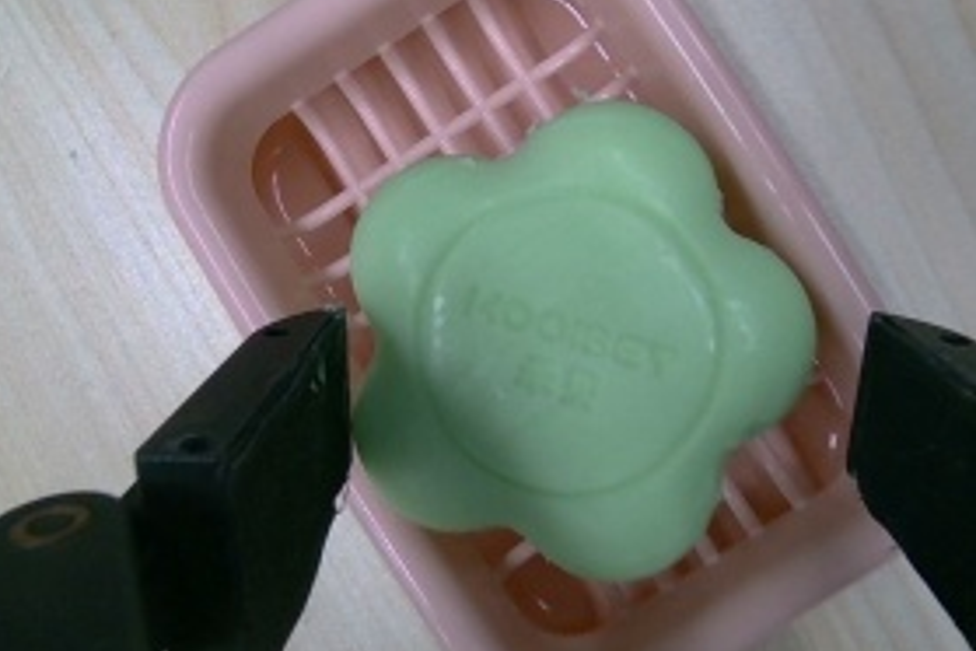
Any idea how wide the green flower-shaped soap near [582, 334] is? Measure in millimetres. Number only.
55
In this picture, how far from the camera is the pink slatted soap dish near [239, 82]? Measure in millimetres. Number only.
118
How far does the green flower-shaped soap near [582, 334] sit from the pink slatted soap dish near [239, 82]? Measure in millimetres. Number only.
68
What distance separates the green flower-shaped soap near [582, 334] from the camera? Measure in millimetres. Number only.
95
